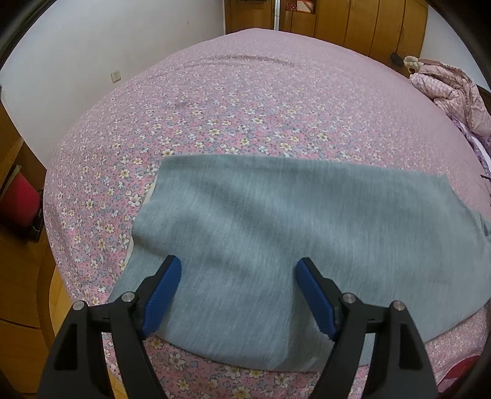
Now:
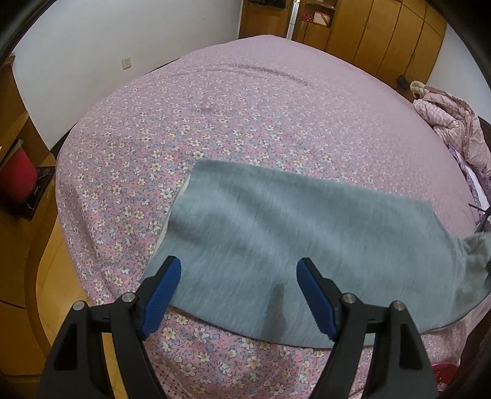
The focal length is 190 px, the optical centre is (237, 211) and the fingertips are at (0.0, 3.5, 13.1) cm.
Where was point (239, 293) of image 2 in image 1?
[217, 314]
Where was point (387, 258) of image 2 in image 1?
[408, 248]
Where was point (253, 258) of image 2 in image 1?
[231, 270]
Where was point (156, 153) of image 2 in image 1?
[125, 159]
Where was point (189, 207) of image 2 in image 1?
[154, 217]
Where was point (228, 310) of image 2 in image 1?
[204, 334]
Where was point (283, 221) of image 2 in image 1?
[270, 219]
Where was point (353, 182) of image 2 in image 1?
[358, 160]
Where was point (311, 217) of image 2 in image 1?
[306, 209]
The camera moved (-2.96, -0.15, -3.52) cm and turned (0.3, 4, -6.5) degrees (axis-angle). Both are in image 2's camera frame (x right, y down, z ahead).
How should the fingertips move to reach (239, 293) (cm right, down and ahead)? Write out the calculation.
Match in image 1: (217, 314)
Lens distortion: too large to triangulate
Depth by eye ~ 14.4 cm
Right of the camera ~ 0.2 cm
Down from the camera ~ 6.7 cm
From the fingertips = (right, down, depth) - fingertips = (0.2, 6.7, 14.4) - (0.0, 3.5, 13.1) = (0.2, 3.2, 1.3) cm
If I closed now, would that point be between the fingertips? no
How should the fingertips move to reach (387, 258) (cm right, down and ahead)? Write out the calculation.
Match in image 1: (408, 248)
Lens distortion: too large to triangulate
Depth by eye ~ 16.1 cm
Right of the camera ~ 16.9 cm
Down from the camera ~ 5.4 cm
From the fingertips = (right, down, depth) - fingertips = (16.9, 5.4, 16.1) - (0.0, 3.5, 13.1) = (16.9, 1.9, 3.0) cm
If I closed now, would that point be between the fingertips? no
